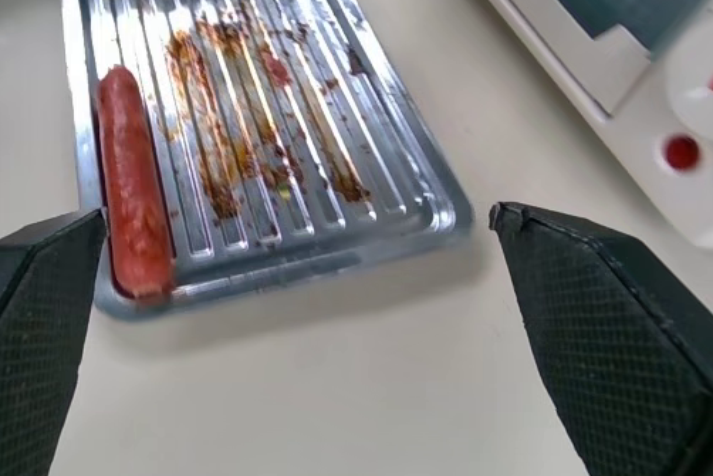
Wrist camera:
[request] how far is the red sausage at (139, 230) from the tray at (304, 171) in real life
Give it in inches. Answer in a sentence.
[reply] A straight line from the tray at (304, 171) to the red sausage at (139, 230) would be 3.0 inches long.
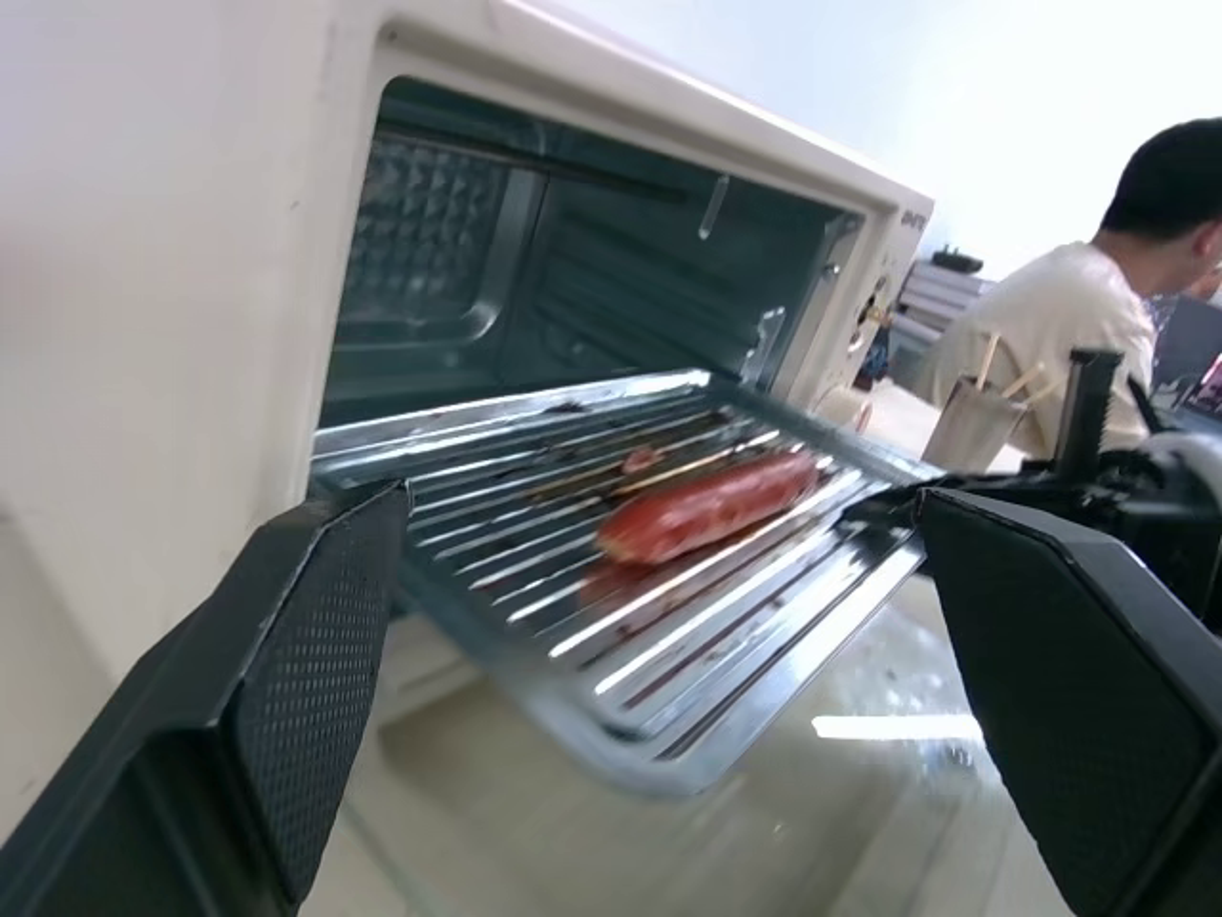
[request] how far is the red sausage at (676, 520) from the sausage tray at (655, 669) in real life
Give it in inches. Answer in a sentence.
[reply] A straight line from the sausage tray at (655, 669) to the red sausage at (676, 520) would be 2.5 inches long.
